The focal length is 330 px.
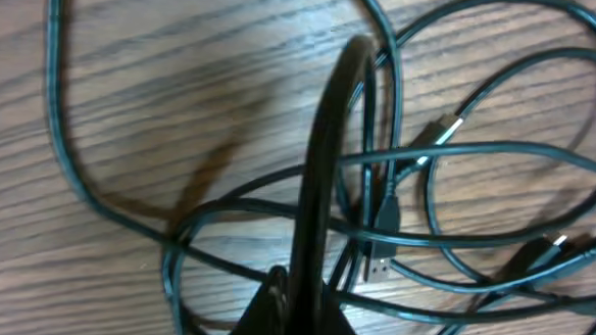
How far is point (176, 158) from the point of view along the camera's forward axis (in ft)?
0.49

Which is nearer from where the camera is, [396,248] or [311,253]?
[311,253]

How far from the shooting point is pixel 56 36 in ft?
0.43

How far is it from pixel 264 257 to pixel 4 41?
0.469ft

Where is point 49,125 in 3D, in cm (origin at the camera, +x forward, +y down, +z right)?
(14.0, -1.8, -10.6)

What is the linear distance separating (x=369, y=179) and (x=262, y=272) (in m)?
0.07

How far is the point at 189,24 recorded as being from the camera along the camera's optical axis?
0.14 meters

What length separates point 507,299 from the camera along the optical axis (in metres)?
0.19

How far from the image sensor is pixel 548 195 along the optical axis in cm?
17.7

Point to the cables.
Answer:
(385, 223)

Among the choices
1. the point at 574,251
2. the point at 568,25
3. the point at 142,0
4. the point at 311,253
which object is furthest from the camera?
the point at 574,251

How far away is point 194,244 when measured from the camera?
16.1cm

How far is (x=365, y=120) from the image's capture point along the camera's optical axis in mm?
150

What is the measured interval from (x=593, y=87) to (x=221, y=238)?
200mm

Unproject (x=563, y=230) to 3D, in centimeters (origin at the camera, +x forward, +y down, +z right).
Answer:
(18.3, 3.5, 14.9)

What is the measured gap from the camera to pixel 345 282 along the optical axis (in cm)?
17.2

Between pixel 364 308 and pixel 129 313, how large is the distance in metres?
0.12

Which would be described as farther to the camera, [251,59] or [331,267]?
[331,267]
